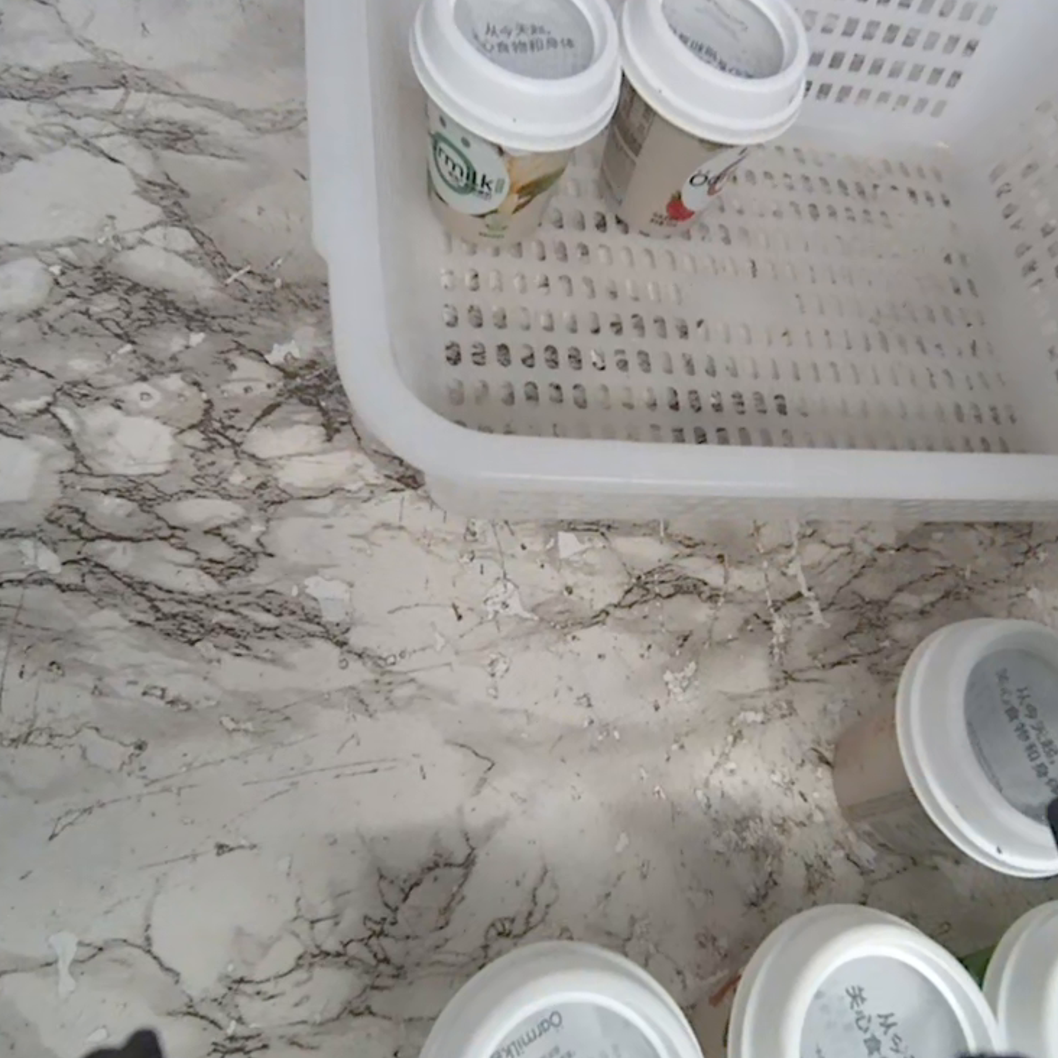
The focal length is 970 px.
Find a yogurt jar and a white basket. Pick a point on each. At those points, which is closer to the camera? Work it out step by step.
Yogurt jar: at (515, 28), depth ~ 33.5 cm
White basket: at (919, 334), depth ~ 43.3 cm
Compare the depths: 33.5 < 43.3
Answer: yogurt jar
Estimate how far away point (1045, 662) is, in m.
0.29
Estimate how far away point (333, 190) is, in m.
0.25
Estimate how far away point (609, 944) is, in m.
0.30
